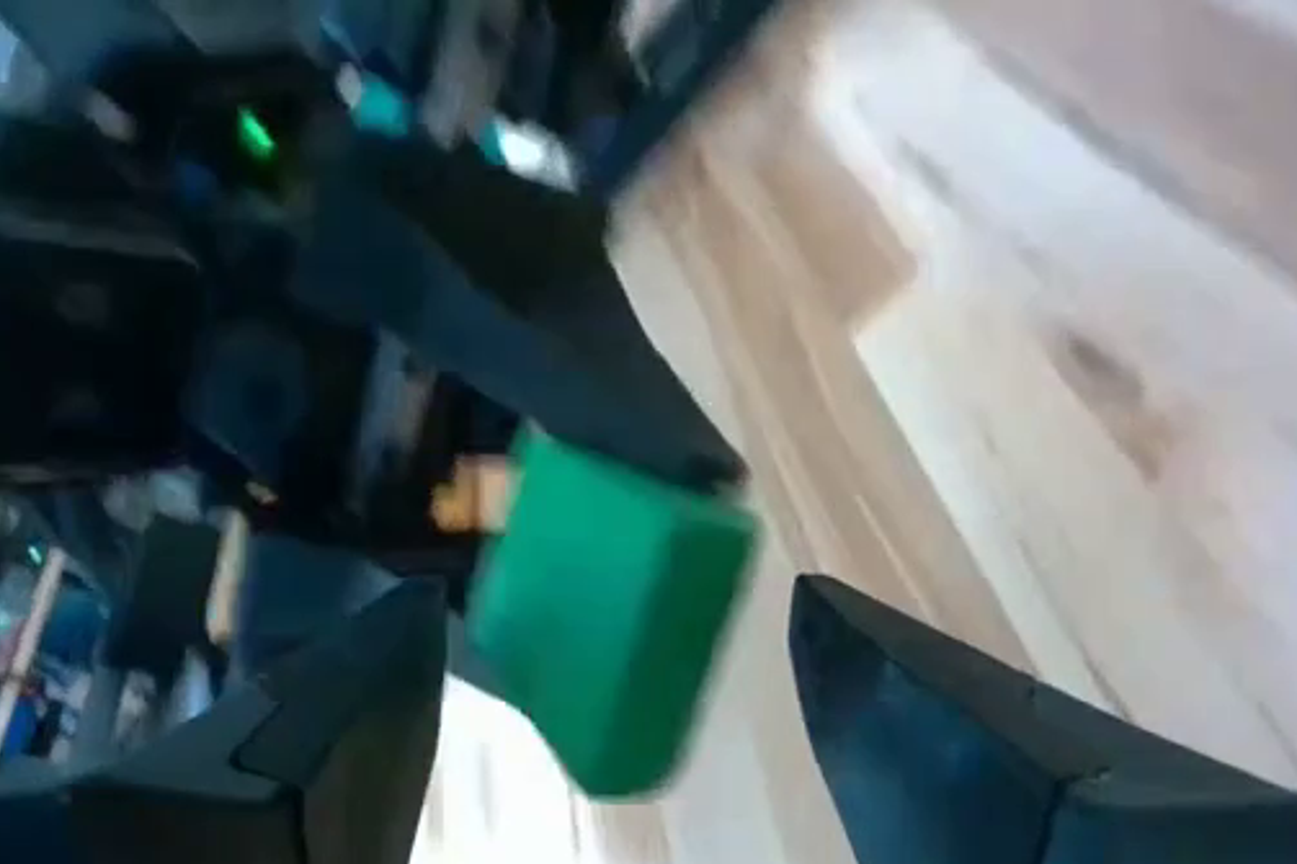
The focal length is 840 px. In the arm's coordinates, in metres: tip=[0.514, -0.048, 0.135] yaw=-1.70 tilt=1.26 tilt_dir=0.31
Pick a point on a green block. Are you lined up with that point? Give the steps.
Green block: at (617, 555)
Where the gripper would land if lowered straight down: (629, 617)
Offset right in the picture ≈ 0.012 m
Offset up in the picture ≈ -0.001 m
Picture right, in the arm's axes = (cos(yaw), sin(yaw)) = (cos(-1.70), sin(-1.70)) = (-0.129, -0.992)
Picture up, in the arm's axes = (-sin(yaw), cos(yaw)) = (0.992, -0.129)
Move = offset right × picture right + offset up × picture up = 0.012 × (-0.129, -0.992) + (-0.001) × (0.992, -0.129) = (-0.003, -0.012) m
Goal = tip + move = (0.514, -0.048) + (-0.003, -0.012) = (0.511, -0.060) m
Length of the move = √((-0.003)² + (-0.012)²) = 0.012 m
Lined up (within 0.02 m)? 0.012 < 0.02, so yes
